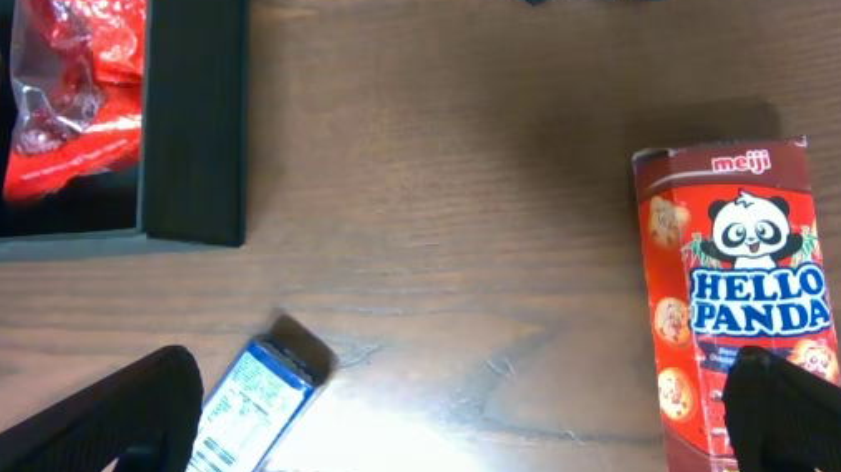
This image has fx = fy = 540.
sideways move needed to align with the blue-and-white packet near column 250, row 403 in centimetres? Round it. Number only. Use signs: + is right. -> -10
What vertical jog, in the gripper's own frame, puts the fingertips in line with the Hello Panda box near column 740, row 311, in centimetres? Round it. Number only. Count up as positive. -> -6
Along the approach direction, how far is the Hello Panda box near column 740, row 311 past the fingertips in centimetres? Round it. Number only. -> 11
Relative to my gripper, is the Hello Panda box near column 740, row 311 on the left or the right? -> right
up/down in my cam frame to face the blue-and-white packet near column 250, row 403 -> down
